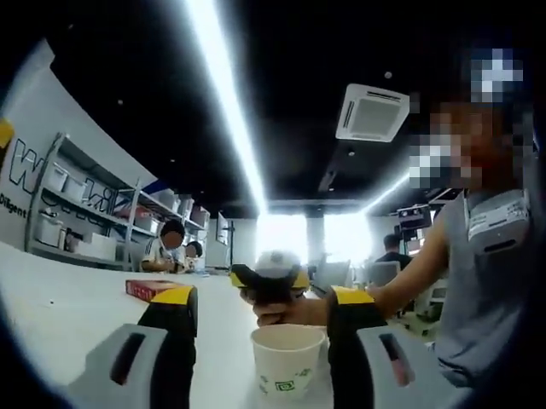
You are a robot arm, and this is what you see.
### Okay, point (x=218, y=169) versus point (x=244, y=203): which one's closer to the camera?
Point (x=218, y=169)

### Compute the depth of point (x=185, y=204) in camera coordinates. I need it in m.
About 3.87 meters

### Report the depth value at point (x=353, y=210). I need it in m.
About 4.91 meters

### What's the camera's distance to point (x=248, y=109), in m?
About 2.17 meters

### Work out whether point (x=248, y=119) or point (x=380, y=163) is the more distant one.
Point (x=380, y=163)

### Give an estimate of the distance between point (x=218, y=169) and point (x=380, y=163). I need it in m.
About 3.30 meters

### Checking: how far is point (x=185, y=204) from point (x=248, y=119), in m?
About 2.54 meters

